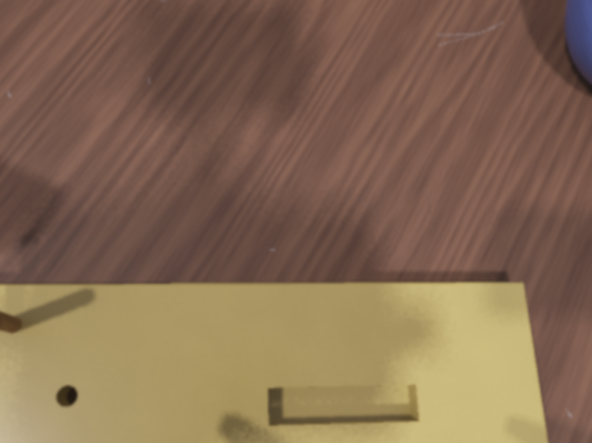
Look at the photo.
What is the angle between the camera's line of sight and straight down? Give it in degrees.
20°
